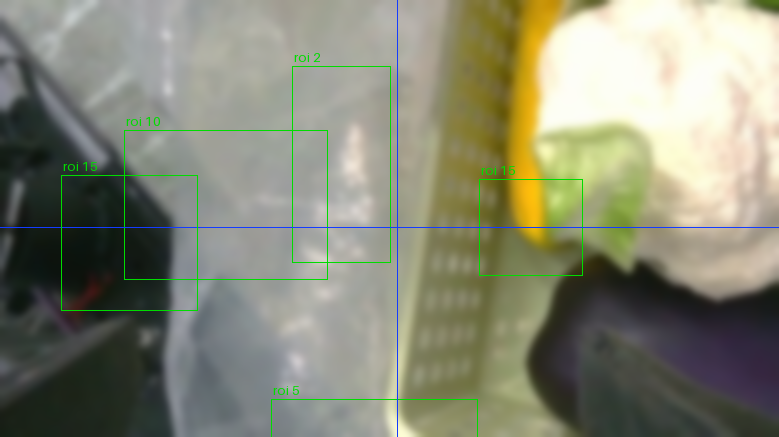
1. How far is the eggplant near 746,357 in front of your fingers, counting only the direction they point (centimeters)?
5.2 cm
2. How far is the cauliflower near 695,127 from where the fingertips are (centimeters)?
12.1 cm
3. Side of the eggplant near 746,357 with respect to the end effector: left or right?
right
